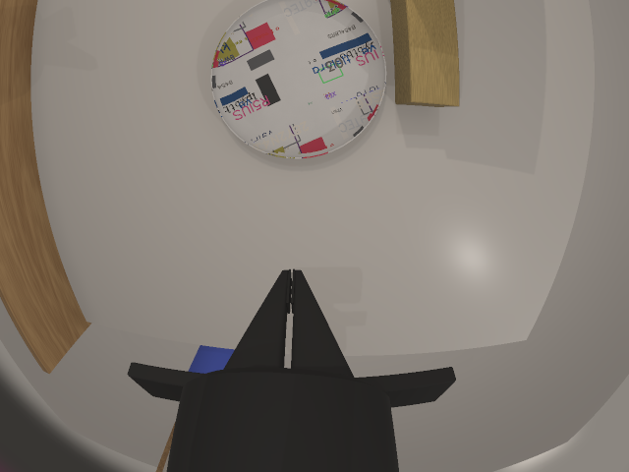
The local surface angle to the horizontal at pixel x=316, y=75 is 0°.
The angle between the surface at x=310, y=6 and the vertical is 55°.
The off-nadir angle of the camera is 24°.
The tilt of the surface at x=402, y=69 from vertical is 0°.
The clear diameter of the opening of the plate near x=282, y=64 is 16 cm.
